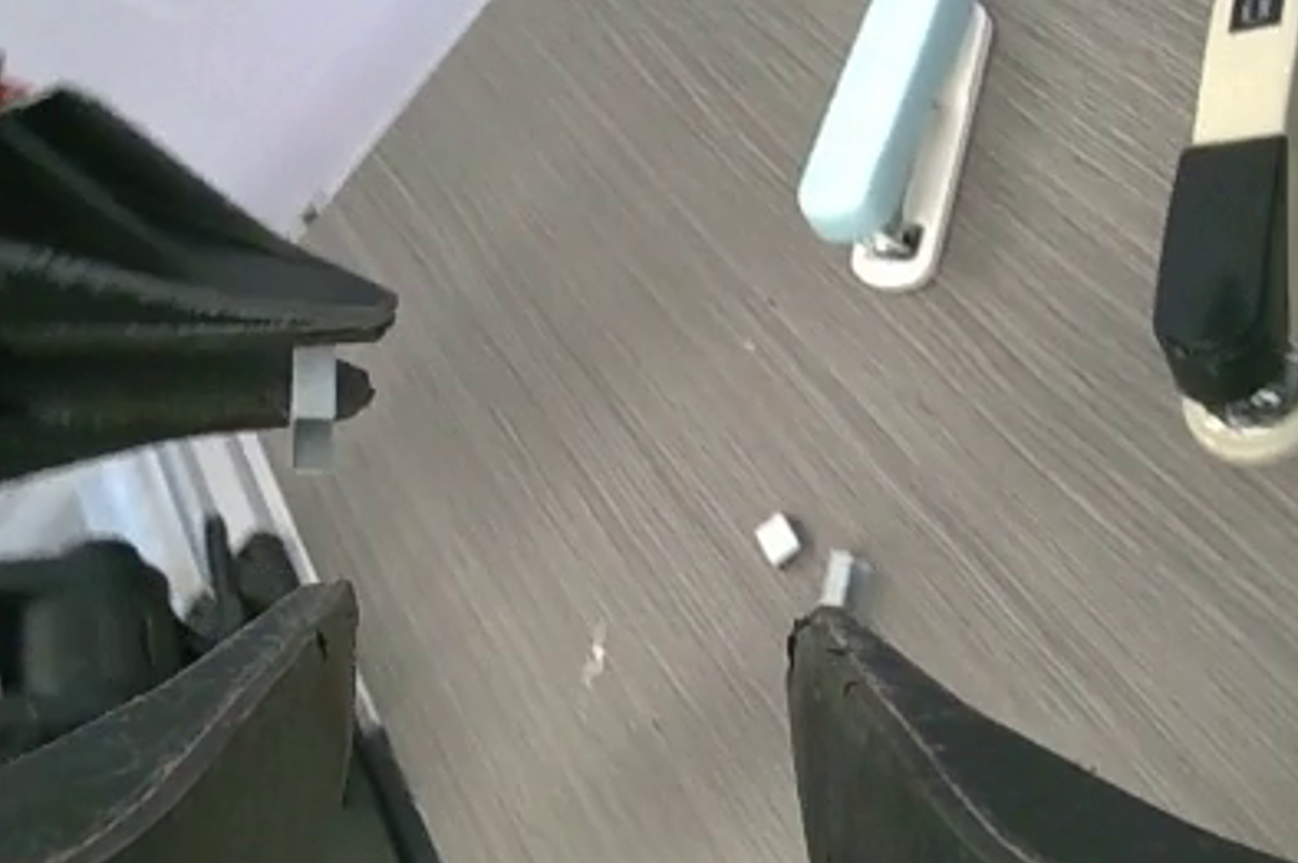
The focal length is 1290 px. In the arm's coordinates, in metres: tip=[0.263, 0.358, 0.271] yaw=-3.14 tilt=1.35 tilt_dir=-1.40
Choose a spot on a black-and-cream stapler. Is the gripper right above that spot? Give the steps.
Black-and-cream stapler: pixel (1253, 172)
Where the gripper would land: (1156, 860)
Offset right in the picture ≈ 0.065 m
Offset up in the picture ≈ 0.154 m
Picture right, in the arm's axes = (cos(yaw), sin(yaw)) = (cos(-3.14), sin(-3.14)) = (-1.000, -0.002)
Picture up, in the arm's axes = (-sin(yaw), cos(yaw)) = (0.002, -1.000)
Move = offset right * picture right + offset up * picture up = 0.065 * (-1.000, -0.002) + 0.154 * (0.002, -1.000) = (-0.065, -0.154) m
Target = tip + move = (0.263, 0.358) + (-0.065, -0.154) = (0.198, 0.204) m
Length of the move = sqrt((-0.065)^2 + (-0.154)^2) = 0.167 m
Lined up (within 0.02 m)? 0.167 >= 0.02, so no
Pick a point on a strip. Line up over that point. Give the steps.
Strip: pixel (314, 413)
Where the gripper would land: (1156, 860)
Offset right in the picture ≈ -0.086 m
Offset up in the picture ≈ 0.065 m
Picture right, in the arm's axes = (cos(yaw), sin(yaw)) = (cos(-3.14), sin(-3.14)) = (-1.000, -0.002)
Picture up, in the arm's axes = (-sin(yaw), cos(yaw)) = (0.002, -1.000)
Move = offset right * picture right + offset up * picture up = -0.086 * (-1.000, -0.002) + 0.065 * (0.002, -1.000) = (0.086, -0.065) m
Target = tip + move = (0.263, 0.358) + (0.086, -0.065) = (0.349, 0.293) m
Length of the move = sqrt(0.086^2 + (-0.065)^2) = 0.108 m
Lined up to begin with (within 0.02 m)? 0.108 >= 0.02, so no
